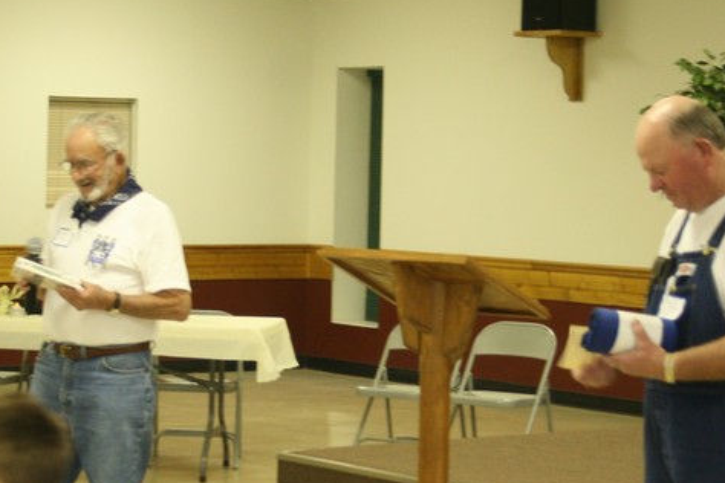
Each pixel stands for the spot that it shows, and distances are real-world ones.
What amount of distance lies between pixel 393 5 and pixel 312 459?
599 centimetres

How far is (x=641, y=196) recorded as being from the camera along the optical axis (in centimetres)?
1169

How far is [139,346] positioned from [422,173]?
25.1 feet

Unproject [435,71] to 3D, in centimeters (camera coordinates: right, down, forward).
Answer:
(49, -116, 1310)

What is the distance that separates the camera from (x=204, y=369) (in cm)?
1410

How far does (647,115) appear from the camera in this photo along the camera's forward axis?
14.2ft

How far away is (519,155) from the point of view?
492 inches

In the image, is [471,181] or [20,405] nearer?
[20,405]

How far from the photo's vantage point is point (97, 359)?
220 inches

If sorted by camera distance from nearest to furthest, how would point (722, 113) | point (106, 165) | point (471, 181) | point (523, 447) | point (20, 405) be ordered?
point (20, 405) → point (106, 165) → point (523, 447) → point (722, 113) → point (471, 181)

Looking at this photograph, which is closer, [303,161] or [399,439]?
[399,439]

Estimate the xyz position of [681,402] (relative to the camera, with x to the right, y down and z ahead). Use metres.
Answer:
(0.70, 0.35, 4.21)

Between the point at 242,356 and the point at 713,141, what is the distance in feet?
15.3

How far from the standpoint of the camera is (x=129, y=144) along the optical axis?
13.2 m

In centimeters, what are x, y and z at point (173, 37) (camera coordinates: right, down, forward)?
(-132, -143, 1343)

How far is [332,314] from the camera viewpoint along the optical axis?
14.0 meters

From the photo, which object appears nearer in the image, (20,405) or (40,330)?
(20,405)

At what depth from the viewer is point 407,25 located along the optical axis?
13.4 metres

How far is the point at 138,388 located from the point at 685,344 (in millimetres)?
1934

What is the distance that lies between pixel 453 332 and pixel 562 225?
23.0 feet

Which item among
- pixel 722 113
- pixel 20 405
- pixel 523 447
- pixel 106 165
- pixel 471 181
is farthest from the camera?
pixel 471 181

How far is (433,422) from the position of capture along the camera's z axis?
5.32m

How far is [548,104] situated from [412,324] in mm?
7175
